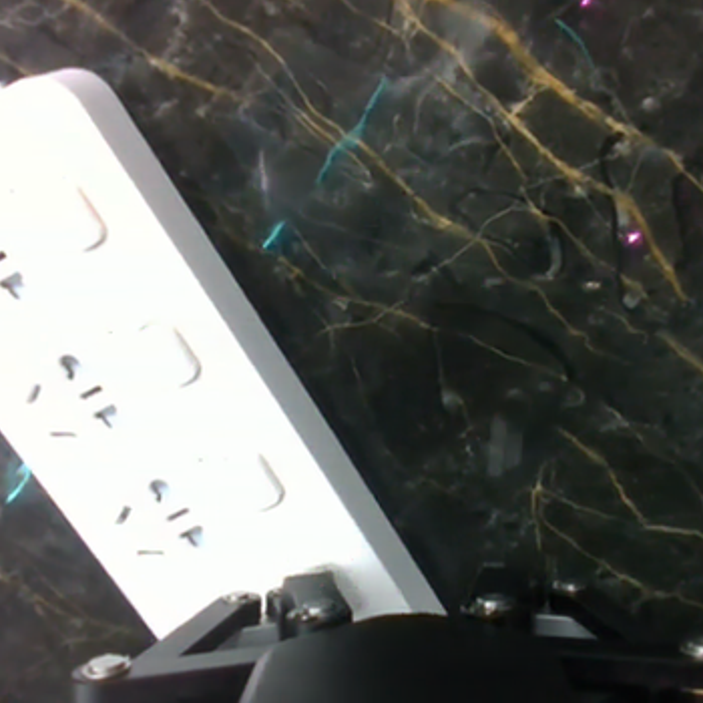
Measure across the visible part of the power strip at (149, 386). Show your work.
Real size ≈ 7.5 cm
Edge pixels: (28, 465), (256, 318)
Size in pixels = sqrt((256 - 28)^2 + (465 - 318)^2) = 271 px
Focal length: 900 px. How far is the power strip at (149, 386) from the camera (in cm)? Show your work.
Distance = focal length * real size / size in pixels = 900 * 7.5 / 271 = 24.9 cm
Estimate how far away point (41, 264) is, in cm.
23.1
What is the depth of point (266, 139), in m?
0.25
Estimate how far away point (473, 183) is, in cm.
24.6
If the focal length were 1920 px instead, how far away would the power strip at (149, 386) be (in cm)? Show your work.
Distance = focal length * real size / size in pixels = 1920 * 7.5 / 271 = 53.1 cm
